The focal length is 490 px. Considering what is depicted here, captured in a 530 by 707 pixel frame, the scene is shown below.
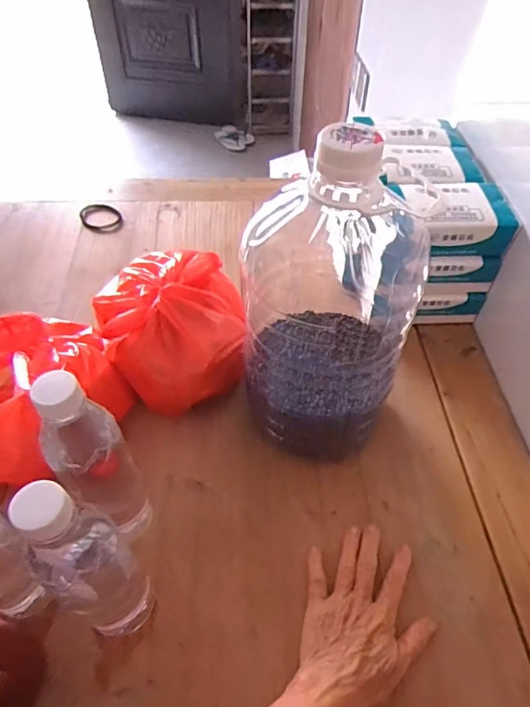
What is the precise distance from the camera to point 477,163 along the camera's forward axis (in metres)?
0.666

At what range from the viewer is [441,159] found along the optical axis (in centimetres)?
65.7

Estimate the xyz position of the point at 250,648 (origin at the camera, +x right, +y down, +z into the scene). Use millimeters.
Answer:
(-13, 271, 444)

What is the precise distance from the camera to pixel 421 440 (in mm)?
577

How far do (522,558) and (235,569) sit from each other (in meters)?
0.293

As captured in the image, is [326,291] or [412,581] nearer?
[412,581]

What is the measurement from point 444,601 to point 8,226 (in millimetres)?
840

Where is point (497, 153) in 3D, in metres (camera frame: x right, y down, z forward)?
(0.312, -0.267, 0.657)

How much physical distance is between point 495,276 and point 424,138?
0.221 m

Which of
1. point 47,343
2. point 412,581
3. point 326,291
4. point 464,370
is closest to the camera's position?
point 412,581

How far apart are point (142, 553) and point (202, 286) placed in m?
0.310

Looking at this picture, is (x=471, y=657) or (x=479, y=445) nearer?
(x=471, y=657)

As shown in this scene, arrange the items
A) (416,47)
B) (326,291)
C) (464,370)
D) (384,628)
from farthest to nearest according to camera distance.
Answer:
1. (416,47)
2. (326,291)
3. (464,370)
4. (384,628)

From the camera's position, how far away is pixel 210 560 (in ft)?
1.644

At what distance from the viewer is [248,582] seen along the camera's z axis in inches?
19.14

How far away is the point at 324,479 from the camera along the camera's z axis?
1.804 feet

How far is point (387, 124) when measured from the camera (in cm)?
70.7

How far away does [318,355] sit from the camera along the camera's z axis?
1.807 ft

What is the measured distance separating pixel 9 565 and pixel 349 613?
31.1 centimetres

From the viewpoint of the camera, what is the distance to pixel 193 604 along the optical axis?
471 mm

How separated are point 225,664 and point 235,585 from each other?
0.228 ft

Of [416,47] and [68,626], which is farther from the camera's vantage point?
[416,47]

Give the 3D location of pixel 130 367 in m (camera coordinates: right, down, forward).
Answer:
(-0.158, 0.018, 0.582)
